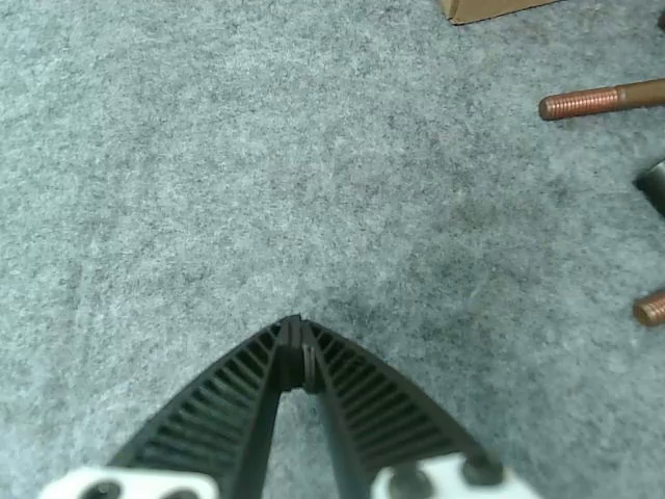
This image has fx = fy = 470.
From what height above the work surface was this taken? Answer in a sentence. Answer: The camera is at 16.2 centimetres.
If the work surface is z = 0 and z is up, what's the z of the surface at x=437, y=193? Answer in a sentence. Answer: Its height is 0.0 centimetres.
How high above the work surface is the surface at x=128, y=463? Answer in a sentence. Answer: Its height is 7.6 centimetres.
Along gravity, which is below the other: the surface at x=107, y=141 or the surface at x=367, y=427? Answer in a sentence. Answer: The surface at x=107, y=141 is lower.
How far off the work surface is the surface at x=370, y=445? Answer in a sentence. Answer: It's 7.1 centimetres up.
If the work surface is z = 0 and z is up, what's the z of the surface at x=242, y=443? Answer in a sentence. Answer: It's 7.1 centimetres up.
